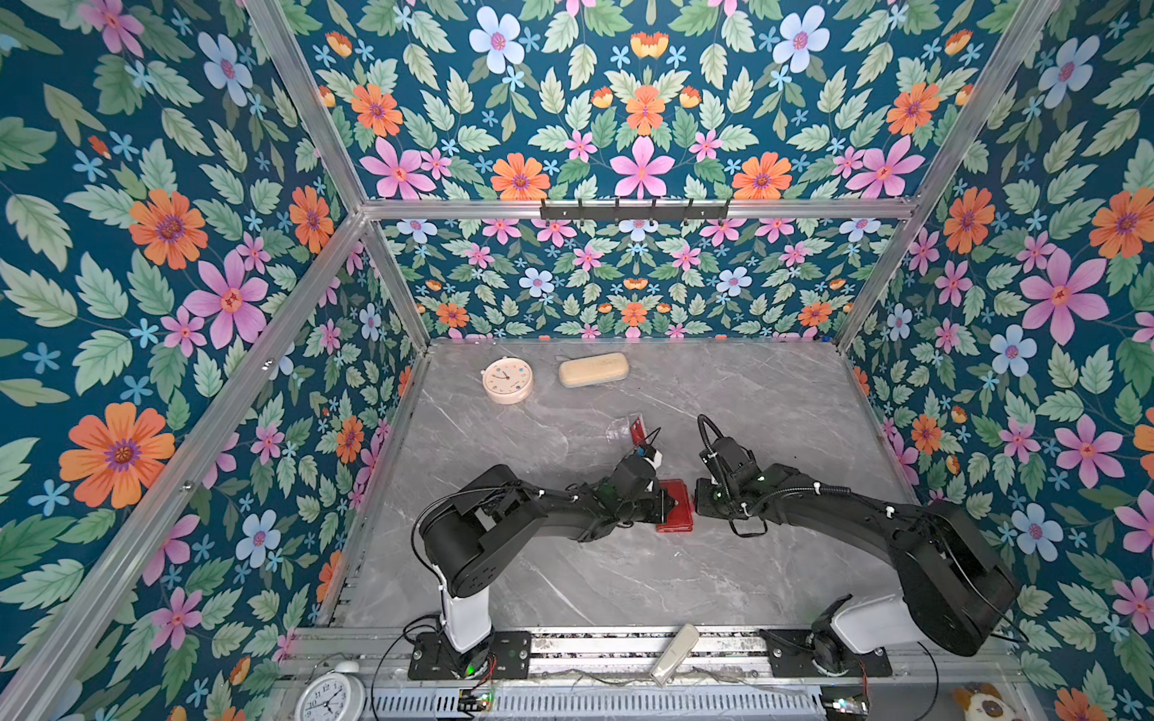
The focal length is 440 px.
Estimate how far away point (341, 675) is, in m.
0.72
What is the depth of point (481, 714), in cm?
71.1
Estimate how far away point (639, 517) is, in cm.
80.7
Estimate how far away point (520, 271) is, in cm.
109.8
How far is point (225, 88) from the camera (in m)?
0.65
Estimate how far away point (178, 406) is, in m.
0.58
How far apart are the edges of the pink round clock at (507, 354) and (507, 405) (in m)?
0.14
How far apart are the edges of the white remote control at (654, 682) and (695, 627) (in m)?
0.11
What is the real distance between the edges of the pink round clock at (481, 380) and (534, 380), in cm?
13.8
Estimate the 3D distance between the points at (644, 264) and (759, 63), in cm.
45.0
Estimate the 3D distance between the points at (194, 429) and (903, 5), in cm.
121.6
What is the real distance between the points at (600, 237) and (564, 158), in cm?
19.6
